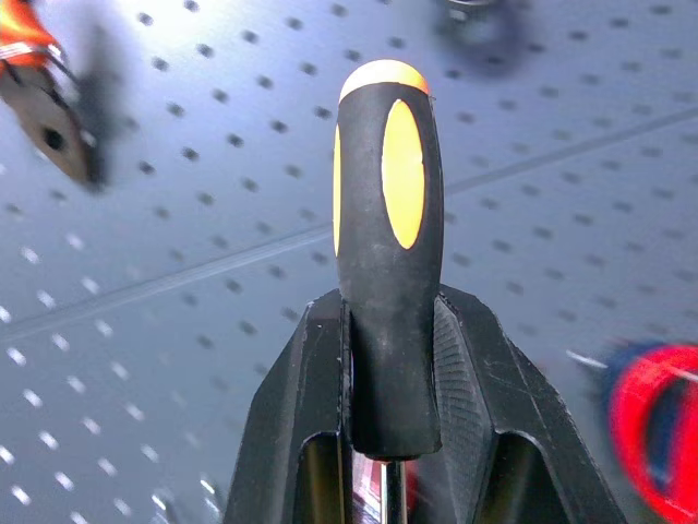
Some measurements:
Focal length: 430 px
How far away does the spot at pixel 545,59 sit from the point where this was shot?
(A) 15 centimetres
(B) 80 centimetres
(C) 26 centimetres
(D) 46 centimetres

(C) 26 centimetres

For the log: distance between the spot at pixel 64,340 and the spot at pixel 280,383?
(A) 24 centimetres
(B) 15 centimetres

(A) 24 centimetres

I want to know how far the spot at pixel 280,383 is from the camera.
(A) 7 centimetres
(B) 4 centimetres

(A) 7 centimetres

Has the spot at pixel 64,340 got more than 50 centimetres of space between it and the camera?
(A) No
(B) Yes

(A) No

